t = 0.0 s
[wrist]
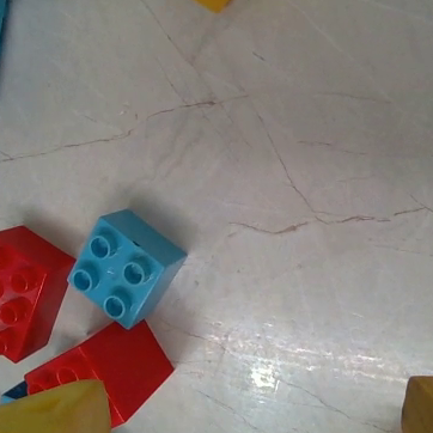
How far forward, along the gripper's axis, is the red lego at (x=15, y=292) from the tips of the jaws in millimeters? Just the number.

88

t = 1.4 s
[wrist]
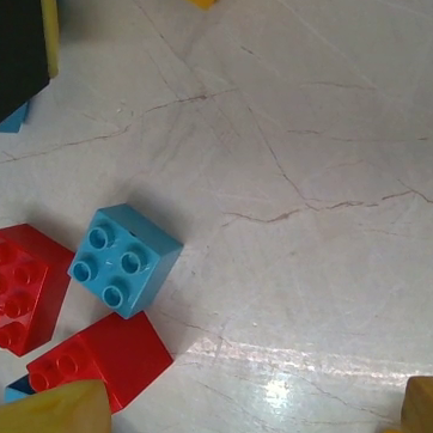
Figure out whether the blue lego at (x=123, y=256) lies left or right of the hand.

left

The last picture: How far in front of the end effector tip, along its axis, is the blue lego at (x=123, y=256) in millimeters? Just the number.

82

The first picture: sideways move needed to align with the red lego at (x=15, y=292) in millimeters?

94 left

